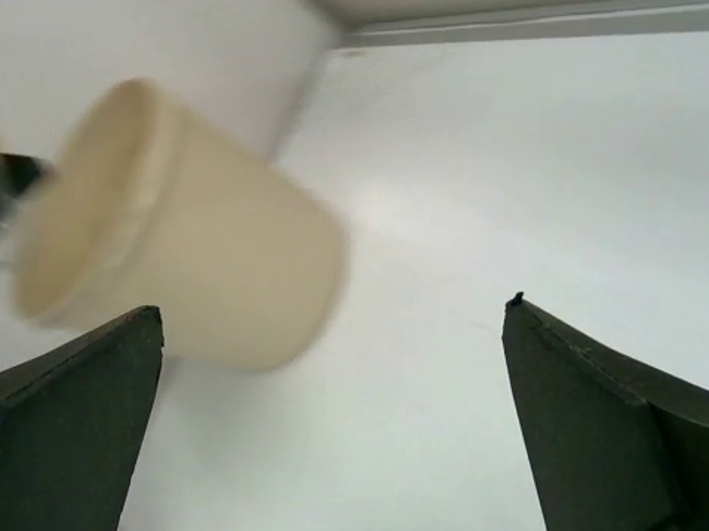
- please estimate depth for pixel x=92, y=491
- approximately 4.4 in
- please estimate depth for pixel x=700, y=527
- approximately 2.6 in
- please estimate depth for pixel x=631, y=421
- approximately 3.2 in
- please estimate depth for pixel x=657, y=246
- approximately 15.7 in
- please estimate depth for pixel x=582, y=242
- approximately 17.3 in
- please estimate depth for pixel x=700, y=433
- approximately 2.7 in
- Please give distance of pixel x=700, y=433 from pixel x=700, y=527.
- approximately 0.4 in
